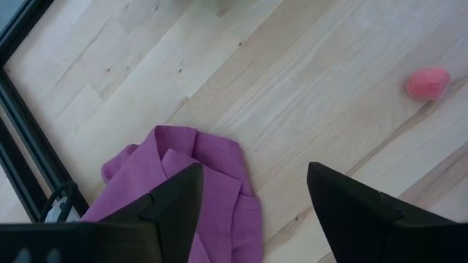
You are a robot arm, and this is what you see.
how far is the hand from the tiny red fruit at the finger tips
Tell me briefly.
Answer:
Approximately 20.2 centimetres.
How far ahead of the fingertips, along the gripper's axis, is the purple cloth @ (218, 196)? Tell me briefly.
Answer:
About 11.4 centimetres, forward only.
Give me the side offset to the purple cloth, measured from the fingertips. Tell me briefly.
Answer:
Close to 2.9 centimetres left.
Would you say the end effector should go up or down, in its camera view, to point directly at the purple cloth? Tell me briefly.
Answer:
Down from the camera's view.
